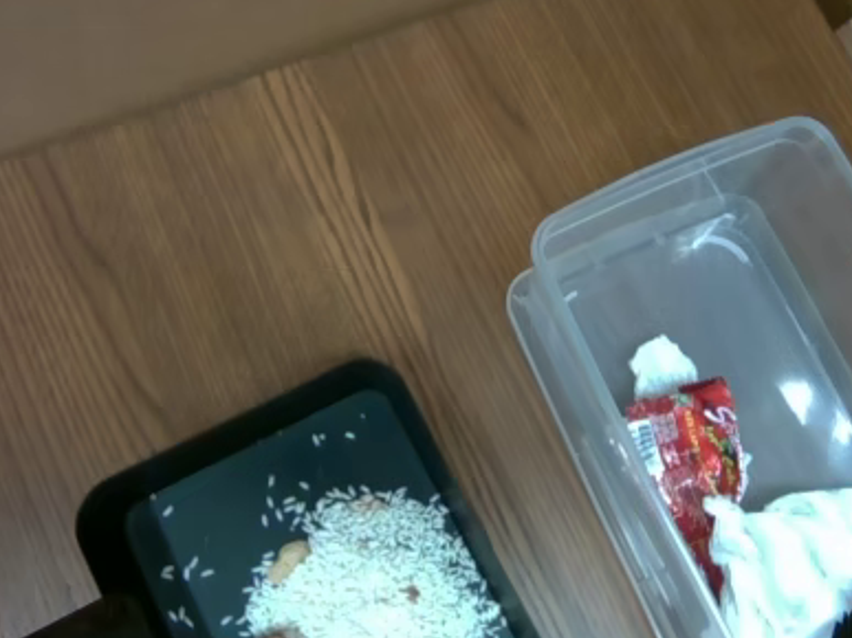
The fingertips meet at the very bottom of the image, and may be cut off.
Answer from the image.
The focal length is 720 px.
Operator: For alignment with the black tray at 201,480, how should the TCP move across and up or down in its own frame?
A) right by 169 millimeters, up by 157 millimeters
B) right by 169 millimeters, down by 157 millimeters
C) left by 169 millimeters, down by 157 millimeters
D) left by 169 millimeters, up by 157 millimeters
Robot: C) left by 169 millimeters, down by 157 millimeters
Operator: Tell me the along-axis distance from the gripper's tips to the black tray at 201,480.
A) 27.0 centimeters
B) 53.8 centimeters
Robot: A) 27.0 centimeters
